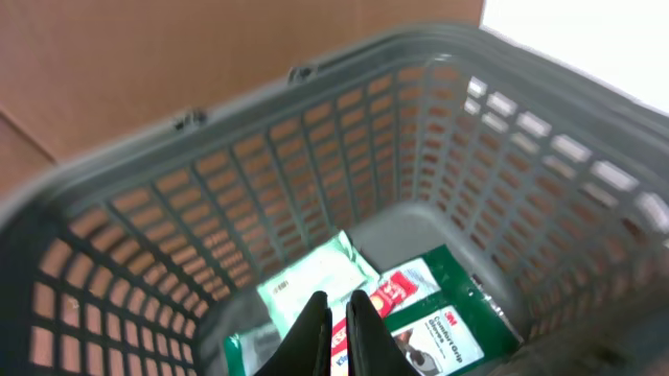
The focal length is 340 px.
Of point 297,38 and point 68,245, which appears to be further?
point 297,38

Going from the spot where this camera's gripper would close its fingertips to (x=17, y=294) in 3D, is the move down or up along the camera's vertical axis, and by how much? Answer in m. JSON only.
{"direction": "down", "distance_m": 0.036}

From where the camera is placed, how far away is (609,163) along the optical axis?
24.1 centimetres

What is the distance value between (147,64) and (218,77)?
0.251ft

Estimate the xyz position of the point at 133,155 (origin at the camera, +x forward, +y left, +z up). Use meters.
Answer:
(0.270, 0.163, 0.027)

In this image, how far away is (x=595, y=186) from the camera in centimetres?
26.0

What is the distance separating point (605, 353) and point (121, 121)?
0.453 meters

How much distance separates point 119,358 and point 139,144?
0.177m

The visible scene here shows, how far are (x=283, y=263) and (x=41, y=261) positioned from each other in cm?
25.2

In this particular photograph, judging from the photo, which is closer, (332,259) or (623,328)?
(623,328)

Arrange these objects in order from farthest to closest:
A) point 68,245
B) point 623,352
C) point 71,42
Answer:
point 71,42 > point 68,245 > point 623,352

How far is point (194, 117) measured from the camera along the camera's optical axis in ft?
0.922

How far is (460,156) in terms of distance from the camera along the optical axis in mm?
386

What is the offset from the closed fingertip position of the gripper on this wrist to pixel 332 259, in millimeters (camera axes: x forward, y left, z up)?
(333, 3, -56)

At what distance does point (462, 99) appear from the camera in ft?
1.131

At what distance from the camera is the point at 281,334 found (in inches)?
15.22

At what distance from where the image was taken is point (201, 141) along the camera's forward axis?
0.288 meters

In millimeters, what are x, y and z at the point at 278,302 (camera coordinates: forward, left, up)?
(409, 70, -137)

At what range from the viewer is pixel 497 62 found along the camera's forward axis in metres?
0.293

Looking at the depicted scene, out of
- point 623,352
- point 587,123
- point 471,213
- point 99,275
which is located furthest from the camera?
point 471,213

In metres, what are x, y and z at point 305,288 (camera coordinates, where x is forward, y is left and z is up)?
(0.409, 0.037, -0.121)

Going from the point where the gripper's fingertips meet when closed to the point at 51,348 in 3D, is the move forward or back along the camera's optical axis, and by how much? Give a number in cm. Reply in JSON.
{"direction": "forward", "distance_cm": 12.8}

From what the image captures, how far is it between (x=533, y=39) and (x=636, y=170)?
1.142 feet

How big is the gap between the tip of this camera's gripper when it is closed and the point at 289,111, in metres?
0.246

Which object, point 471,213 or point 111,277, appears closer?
point 111,277

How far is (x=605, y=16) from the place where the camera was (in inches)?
15.65

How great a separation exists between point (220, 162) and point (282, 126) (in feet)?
0.217
